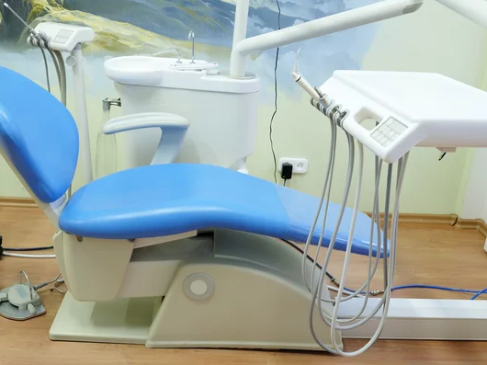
1. Distance of the chair base seen at (209, 302) from the lens? Give it in cm. Number only.
282
2. Quick one: point (50, 12) nearer the lens than the control panel seen at (65, 35)? (Y/N)
N.
3. Estimate the real-world distance between the chair base seen at (209, 302) and the control panel seen at (65, 35). Give it in cm. Number only.
116
